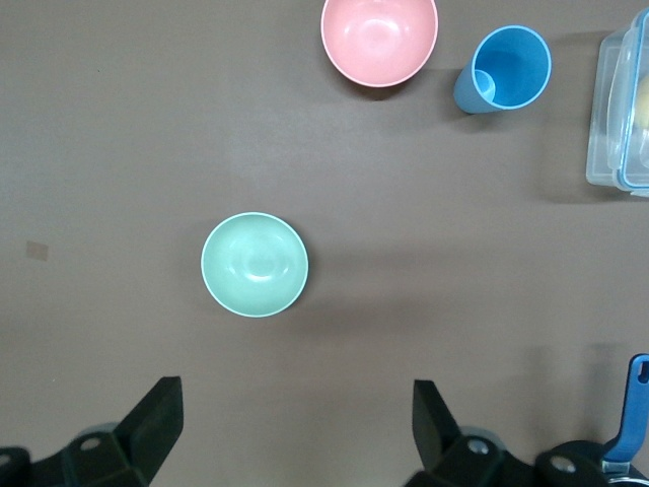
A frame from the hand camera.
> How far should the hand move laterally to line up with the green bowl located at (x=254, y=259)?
85 mm left
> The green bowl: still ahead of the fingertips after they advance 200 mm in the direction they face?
yes
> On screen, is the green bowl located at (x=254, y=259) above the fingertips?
yes
